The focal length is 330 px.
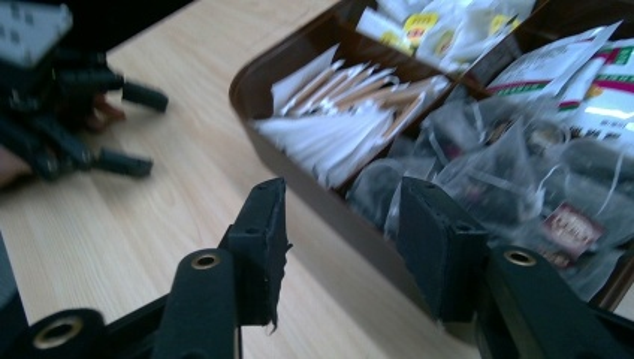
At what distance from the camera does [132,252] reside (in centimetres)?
24.9

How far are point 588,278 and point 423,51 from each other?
17.9 centimetres

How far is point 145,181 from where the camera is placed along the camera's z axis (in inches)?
11.23

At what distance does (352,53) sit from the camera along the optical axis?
0.905ft

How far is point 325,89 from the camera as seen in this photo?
26.1 centimetres

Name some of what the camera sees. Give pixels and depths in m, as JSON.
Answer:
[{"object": "sachets", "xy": [524, 172], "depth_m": 0.172}]

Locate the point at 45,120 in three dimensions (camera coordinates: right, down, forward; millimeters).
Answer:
(-204, -44, 243)

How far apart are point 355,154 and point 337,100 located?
0.064 metres

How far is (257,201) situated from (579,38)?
0.273m

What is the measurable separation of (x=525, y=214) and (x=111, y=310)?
0.879ft

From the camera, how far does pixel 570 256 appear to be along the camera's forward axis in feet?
0.498

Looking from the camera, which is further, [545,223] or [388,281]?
[388,281]

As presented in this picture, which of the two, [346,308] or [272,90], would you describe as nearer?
[346,308]

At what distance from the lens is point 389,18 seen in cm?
28.2

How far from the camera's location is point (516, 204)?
0.165 meters

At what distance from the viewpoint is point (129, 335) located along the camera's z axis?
0.199ft

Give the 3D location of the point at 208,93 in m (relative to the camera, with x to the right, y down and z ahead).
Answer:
(-0.112, -0.089, 0.337)

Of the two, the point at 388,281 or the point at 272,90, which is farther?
the point at 272,90
